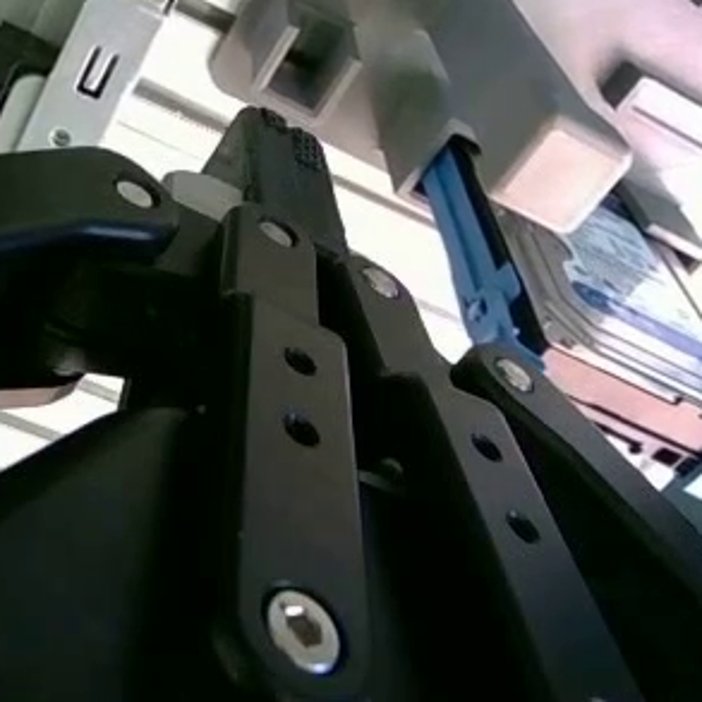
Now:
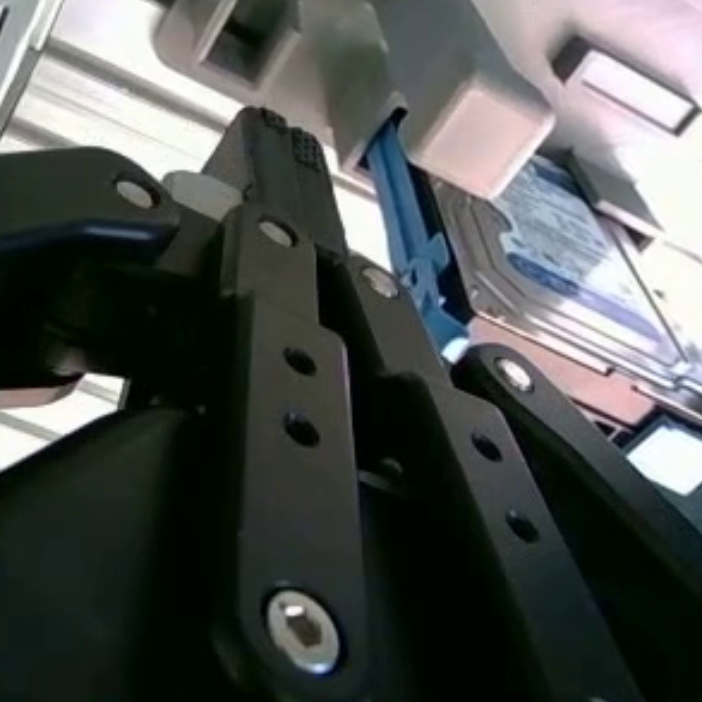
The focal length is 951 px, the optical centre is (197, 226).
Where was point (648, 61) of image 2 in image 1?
[697, 87]
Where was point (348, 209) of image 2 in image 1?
[395, 230]
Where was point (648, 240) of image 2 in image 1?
[697, 263]
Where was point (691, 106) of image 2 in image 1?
out of view
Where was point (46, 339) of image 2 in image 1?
on the gripper
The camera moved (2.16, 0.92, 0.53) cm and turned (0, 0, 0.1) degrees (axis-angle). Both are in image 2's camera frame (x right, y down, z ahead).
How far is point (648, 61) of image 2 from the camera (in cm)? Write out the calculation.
In image 1: (697, 87)
Lens distortion: small
Without the rotation = (697, 87) rotated by (0, 0, -0.1) degrees = (697, 86)
Parallax in x = 697 - 648 = 49 px
Pixels from centre = 697 - 197 = 500 px
Depth = (focal length · move right - pixels from centre · move ahead) / parallax = (951 · 2.16 - 500 · 0.53) / 49 = (2054.16 - 265) / 49 = 1789.16 / 49 = 36.5 cm
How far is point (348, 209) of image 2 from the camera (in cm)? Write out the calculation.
In image 1: (395, 230)
Lens distortion: small
Without the rotation = (395, 230) rotated by (0, 0, -0.1) degrees = (395, 230)
Parallax in x = 395 - 348 = 47 px
Pixels from centre = 395 - 197 = 198 px
Depth = (focal length · move right - pixels from centre · move ahead) / parallax = (951 · 2.16 - 198 · 0.53) / 47 = (2054.16 - 104.94) / 47 = 1949.22 / 47 = 41.5 cm
